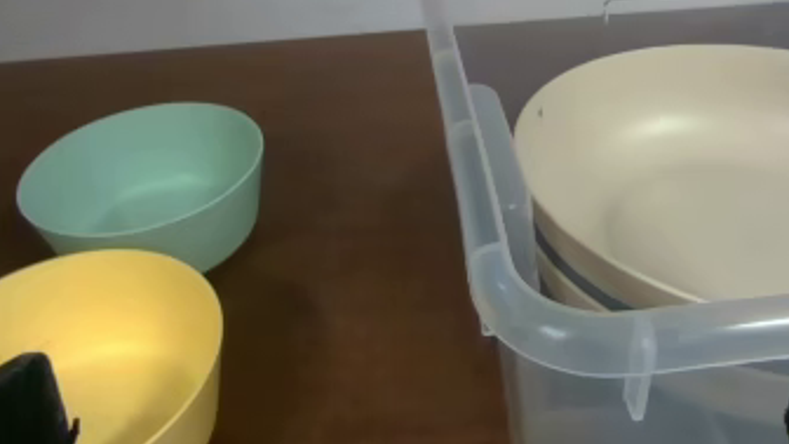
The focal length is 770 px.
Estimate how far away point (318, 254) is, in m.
0.383
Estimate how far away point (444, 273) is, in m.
0.366
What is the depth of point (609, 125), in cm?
37.6
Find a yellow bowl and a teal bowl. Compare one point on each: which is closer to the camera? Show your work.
Yellow bowl: at (113, 308), depth ≈ 31.7 cm
Teal bowl: at (144, 182), depth ≈ 42.6 cm
Compare the depths: 31.7 < 42.6
Closer to the camera: yellow bowl
